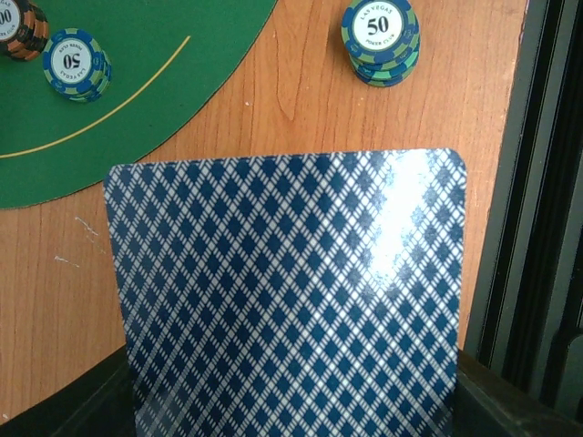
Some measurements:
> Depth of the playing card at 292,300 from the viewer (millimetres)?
Estimated at 62mm.
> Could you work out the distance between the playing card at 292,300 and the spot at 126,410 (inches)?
roughly 1.5in
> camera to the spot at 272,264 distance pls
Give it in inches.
Approximately 2.4in.
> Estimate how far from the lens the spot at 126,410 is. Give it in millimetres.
It's about 65mm away.
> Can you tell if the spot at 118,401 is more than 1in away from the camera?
Yes.
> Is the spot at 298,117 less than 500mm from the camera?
Yes.
